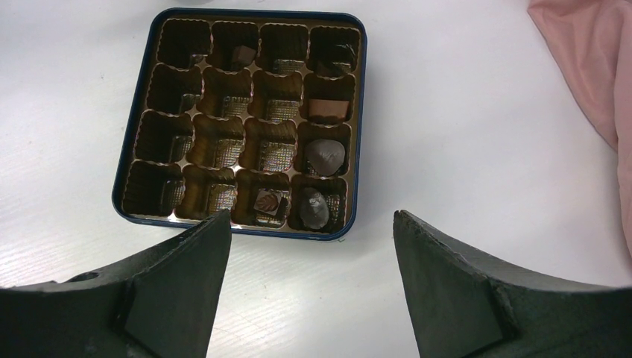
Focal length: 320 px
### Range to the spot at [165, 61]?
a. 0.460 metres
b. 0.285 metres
b.

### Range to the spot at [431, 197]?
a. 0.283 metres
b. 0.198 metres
a.

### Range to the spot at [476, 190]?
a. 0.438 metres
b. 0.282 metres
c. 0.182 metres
b.

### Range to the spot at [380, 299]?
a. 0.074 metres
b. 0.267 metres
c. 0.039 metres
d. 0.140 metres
b.

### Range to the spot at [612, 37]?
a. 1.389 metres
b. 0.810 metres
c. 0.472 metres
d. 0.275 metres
d.

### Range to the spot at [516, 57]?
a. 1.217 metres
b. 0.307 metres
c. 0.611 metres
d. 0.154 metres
b.

